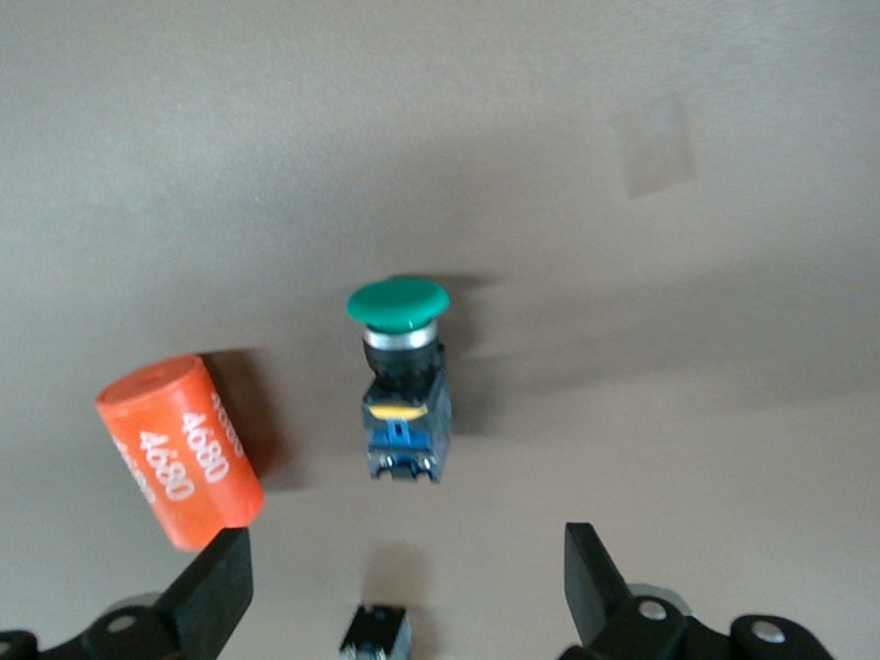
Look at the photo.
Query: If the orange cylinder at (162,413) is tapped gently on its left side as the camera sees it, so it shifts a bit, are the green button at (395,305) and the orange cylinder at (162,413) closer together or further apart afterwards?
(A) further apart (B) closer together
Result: (B) closer together
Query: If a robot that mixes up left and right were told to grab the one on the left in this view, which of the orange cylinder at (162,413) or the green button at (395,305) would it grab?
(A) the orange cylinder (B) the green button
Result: (B) the green button
